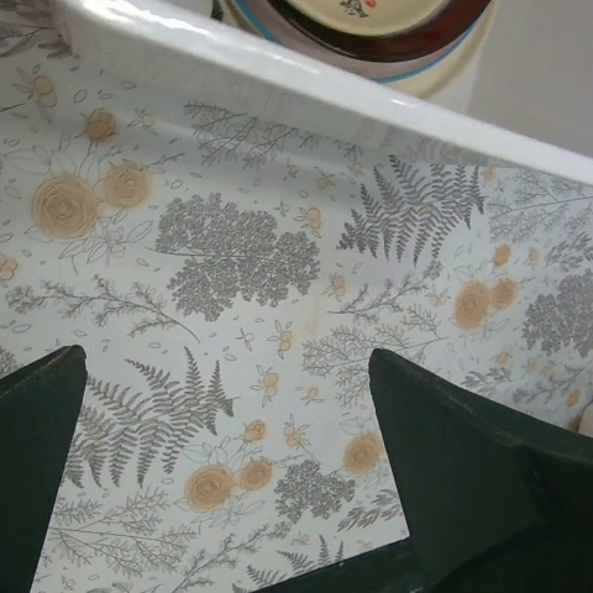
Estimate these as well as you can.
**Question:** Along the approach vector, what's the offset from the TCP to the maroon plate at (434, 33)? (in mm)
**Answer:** 216 mm

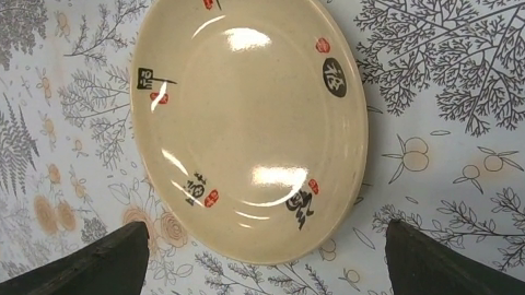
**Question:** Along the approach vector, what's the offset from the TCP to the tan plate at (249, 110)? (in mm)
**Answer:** 91 mm

